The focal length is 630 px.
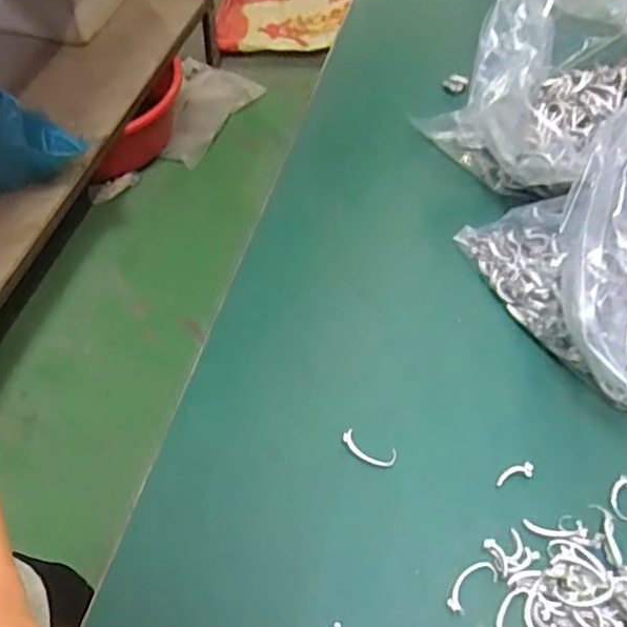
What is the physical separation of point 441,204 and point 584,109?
0.336 ft

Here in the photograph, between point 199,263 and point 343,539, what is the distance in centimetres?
103.4

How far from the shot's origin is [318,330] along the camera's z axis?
1.307ft

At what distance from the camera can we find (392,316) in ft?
1.342

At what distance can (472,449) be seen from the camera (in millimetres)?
349

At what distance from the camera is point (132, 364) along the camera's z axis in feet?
4.086

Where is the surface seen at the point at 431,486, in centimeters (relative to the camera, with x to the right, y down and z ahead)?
(6.3, 9.3, 33.5)

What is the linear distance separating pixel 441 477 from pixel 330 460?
0.060m

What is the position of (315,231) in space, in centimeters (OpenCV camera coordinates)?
(0.0, -5.4, 45.0)

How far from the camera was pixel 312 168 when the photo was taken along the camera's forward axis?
48.7 cm

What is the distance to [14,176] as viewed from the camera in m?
1.152

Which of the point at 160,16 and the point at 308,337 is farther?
the point at 160,16

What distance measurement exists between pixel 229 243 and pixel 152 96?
398 millimetres

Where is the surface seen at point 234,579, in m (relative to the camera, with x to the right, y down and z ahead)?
(-0.039, 0.132, 0.296)

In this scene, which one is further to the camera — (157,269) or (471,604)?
(157,269)

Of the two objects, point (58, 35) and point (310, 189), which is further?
point (58, 35)

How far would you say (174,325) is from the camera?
1.258 metres

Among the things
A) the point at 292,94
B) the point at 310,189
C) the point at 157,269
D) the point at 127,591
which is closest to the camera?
the point at 127,591

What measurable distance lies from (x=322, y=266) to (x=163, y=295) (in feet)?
2.970

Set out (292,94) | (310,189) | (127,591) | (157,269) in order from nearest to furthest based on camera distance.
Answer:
1. (127,591)
2. (310,189)
3. (157,269)
4. (292,94)

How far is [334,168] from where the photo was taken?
488 mm

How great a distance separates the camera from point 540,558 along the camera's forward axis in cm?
31.3

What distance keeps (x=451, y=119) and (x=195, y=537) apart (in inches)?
13.75
